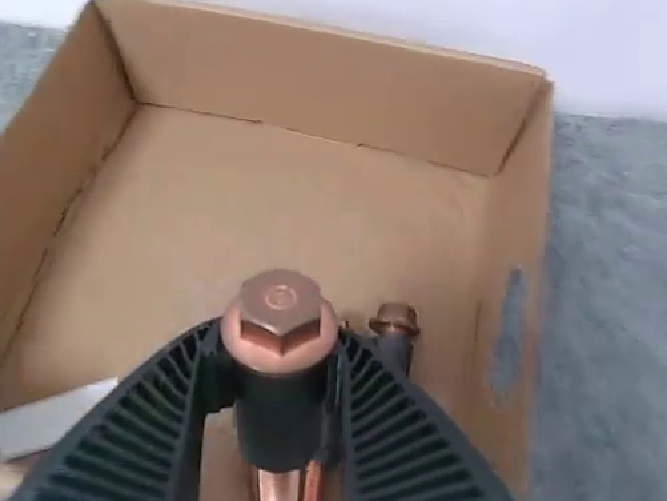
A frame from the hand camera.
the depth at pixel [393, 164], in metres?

0.301 m

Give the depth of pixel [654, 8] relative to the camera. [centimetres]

27.2 cm

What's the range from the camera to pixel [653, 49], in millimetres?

290 mm

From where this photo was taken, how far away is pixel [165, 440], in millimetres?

94 mm

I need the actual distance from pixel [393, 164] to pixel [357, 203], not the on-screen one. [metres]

0.029 m

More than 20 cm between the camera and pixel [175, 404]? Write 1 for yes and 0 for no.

0

